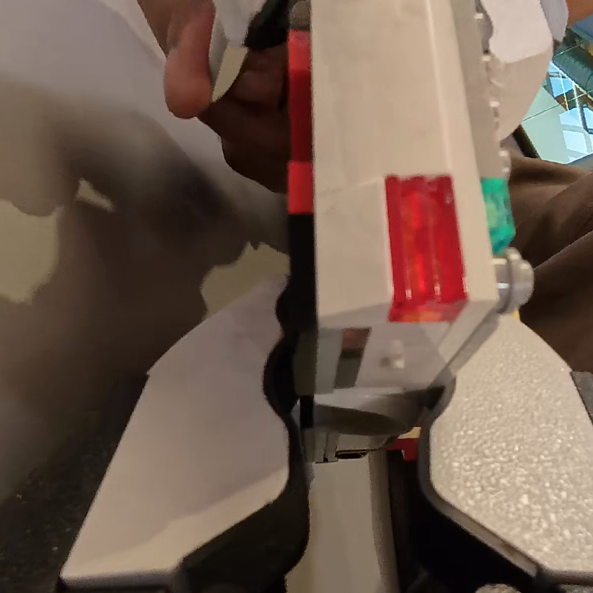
<question>What distance is the surface at (x=98, y=432) from the camera at in cm? Say it as you would aloud.</question>
<answer>nine centimetres</answer>
<question>From where this photo was taken, how far away is the surface at (x=500, y=328) in cm? Say it as you would aloud.</question>
<answer>ten centimetres</answer>
<question>Which sits further from the lens, the surface at (x=234, y=313) or the surface at (x=542, y=574)?</question>
<answer>the surface at (x=234, y=313)</answer>
<question>How far are the surface at (x=577, y=79) and the white brick-built vehicle model seen at (x=388, y=126) from each other in cm? Say it as you would aloud.</question>
<answer>five hundred twenty-seven centimetres</answer>
<question>how far is it the surface at (x=500, y=328) to the surface at (x=46, y=422)
Give it in cm. Say it as you would aloud.</question>
<answer>ten centimetres</answer>
<question>distance the surface at (x=98, y=432) and the surface at (x=234, y=313)
Give it in cm. Say it as you would aloud.</question>
<answer>four centimetres</answer>
